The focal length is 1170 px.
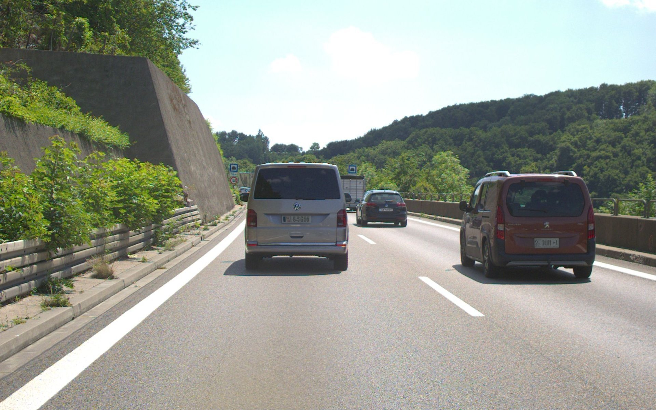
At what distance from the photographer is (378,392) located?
8776 mm

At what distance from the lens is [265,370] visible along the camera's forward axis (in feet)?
32.0

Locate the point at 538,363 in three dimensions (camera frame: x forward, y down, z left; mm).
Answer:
(10385, 1433, -1888)

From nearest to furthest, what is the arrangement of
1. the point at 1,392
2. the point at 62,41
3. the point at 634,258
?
the point at 1,392 < the point at 634,258 < the point at 62,41

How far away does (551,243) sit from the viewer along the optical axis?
18759 millimetres

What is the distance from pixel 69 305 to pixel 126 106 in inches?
1042

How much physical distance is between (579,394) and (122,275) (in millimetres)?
9961

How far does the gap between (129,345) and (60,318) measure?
1.43m

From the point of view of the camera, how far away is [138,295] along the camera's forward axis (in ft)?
53.0

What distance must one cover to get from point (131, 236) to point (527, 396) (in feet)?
45.9

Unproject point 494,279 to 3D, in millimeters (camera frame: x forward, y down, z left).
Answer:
(19889, 1328, -2861)

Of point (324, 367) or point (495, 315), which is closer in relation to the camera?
point (324, 367)

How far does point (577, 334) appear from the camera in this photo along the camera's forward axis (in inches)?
491

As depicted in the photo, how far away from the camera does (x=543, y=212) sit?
61.6 ft

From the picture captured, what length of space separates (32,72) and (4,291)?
87.5ft

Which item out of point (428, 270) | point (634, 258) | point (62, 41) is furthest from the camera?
point (62, 41)

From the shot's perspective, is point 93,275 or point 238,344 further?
point 93,275

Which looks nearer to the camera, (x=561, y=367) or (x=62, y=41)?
(x=561, y=367)

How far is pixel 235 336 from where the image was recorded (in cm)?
1206

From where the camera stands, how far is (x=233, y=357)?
10465 mm

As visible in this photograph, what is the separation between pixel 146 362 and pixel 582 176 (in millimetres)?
10770

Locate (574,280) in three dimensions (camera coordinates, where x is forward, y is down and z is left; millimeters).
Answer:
(19851, 1343, -4210)

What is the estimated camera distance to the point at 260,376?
31.2 feet
